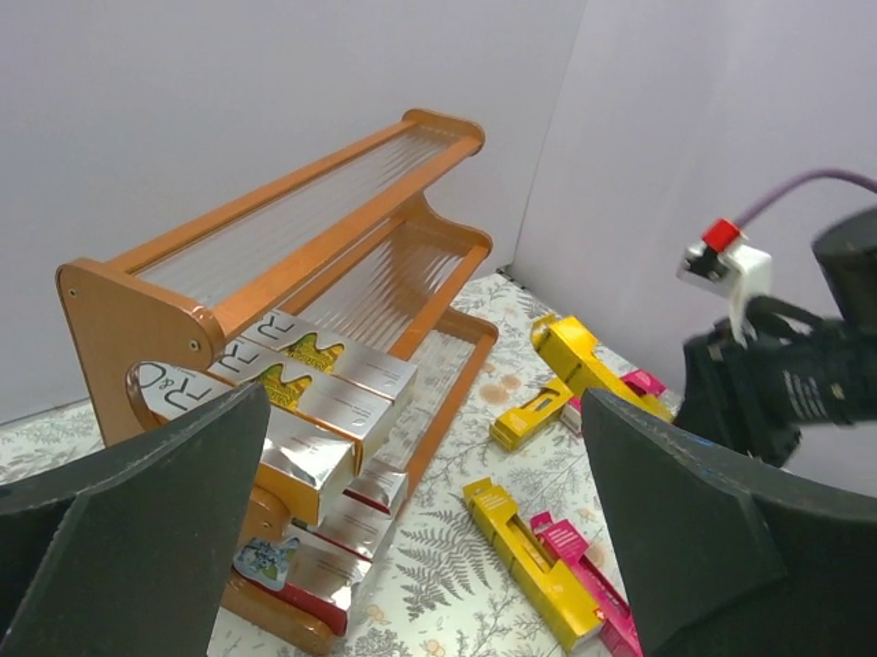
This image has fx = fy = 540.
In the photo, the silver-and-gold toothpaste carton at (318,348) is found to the left of the gripper.
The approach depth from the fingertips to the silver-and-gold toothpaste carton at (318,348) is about 18.7 centimetres.
